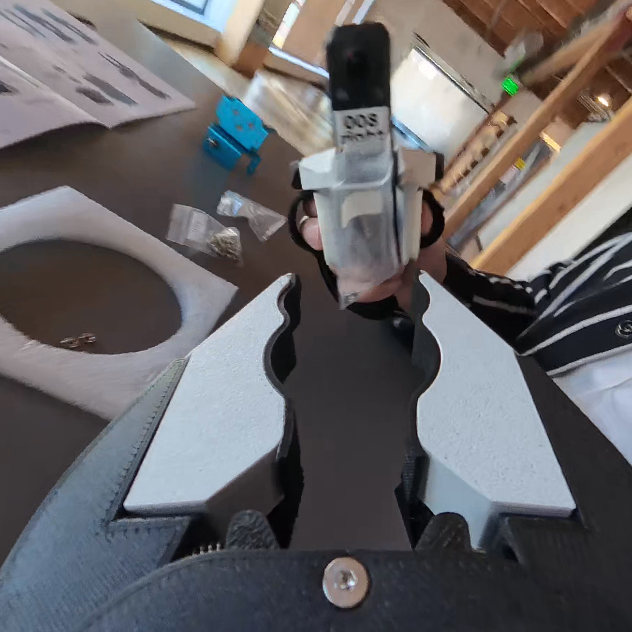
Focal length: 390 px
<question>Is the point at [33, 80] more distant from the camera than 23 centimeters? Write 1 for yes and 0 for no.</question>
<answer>1</answer>
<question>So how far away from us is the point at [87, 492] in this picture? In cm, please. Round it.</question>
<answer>7</answer>
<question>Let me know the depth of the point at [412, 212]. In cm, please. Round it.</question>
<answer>17</answer>
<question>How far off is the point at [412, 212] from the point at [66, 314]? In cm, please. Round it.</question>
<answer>17</answer>
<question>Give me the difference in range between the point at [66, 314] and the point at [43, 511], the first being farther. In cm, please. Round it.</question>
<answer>14</answer>
